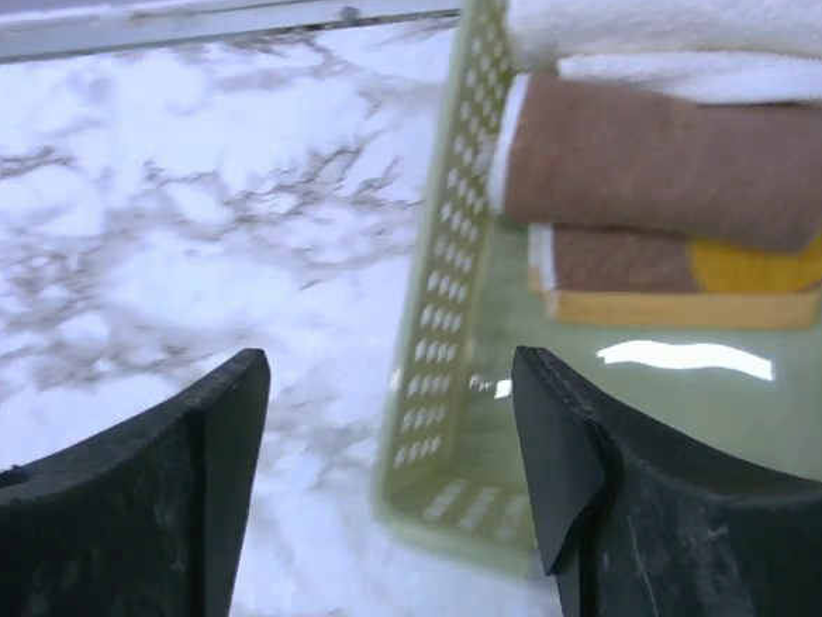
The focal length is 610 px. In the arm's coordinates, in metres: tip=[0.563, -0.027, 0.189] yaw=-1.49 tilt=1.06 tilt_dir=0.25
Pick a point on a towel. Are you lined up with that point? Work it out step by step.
Towel: pixel (615, 155)
Going straight down, the gripper lands at: (501, 368)
Offset right in the image ≈ 0.059 m
Offset up in the image ≈ 0.084 m
Image right, in the arm's axes = (cos(yaw), sin(yaw)) = (cos(-1.49), sin(-1.49)) = (0.081, -0.997)
Image up, in the arm's axes = (-sin(yaw), cos(yaw)) = (0.997, 0.081)
Move = offset right * image right + offset up * image up = 0.059 * (0.081, -0.997) + 0.084 * (0.997, 0.081) = (0.089, -0.052) m
New position = tip + move = (0.563, -0.027) + (0.089, -0.052) = (0.652, -0.079) m
Length of the move = sqrt(0.089^2 + (-0.052)^2) = 0.103 m
Lined up (within 0.02 m)? 0.103 >= 0.02, so no
